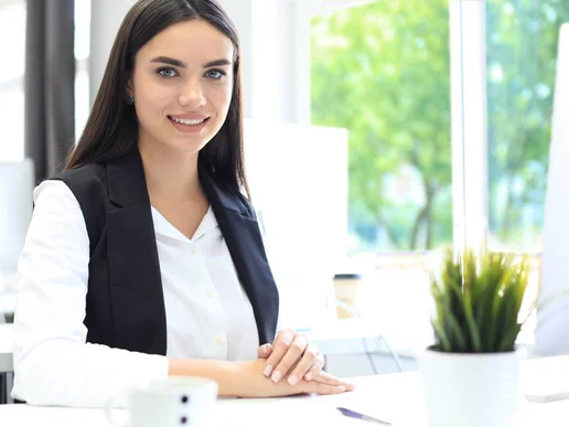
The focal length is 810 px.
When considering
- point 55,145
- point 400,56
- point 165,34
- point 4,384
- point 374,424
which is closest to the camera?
point 374,424

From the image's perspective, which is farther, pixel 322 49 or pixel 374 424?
pixel 322 49

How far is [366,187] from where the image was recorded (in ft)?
39.4

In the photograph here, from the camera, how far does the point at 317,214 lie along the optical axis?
2.22m

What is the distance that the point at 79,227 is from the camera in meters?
1.50

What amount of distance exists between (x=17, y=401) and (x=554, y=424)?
63.4 inches

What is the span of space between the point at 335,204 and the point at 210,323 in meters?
0.74

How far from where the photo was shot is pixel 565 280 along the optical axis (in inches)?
57.4

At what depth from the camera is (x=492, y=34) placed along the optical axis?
10.9 feet

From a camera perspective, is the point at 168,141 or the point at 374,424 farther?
the point at 168,141

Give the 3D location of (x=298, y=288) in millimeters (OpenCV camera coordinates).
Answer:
(38, 205, 2222)

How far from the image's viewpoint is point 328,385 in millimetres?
1262

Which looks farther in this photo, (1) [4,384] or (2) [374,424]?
(1) [4,384]

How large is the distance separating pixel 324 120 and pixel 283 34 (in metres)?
8.52

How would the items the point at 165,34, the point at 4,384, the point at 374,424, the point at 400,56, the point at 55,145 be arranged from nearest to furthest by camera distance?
the point at 374,424
the point at 165,34
the point at 4,384
the point at 55,145
the point at 400,56

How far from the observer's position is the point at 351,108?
11.8 m

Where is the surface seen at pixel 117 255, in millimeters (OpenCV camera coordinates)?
(-315, 79, 1539)

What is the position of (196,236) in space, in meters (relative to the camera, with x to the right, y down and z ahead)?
(-0.18, 0.05, 1.70)

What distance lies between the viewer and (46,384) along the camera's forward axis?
4.02 feet

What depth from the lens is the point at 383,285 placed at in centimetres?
319

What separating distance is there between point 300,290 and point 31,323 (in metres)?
1.02

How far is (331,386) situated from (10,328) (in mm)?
1520

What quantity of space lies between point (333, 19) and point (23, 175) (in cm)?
946
